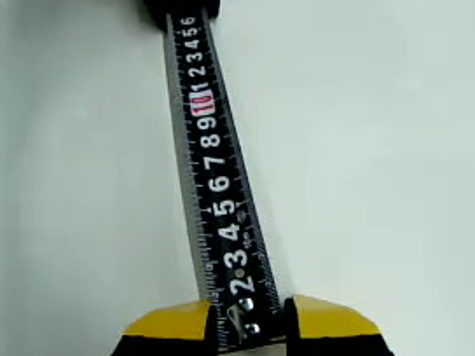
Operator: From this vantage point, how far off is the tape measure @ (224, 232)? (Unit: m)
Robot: 0.13
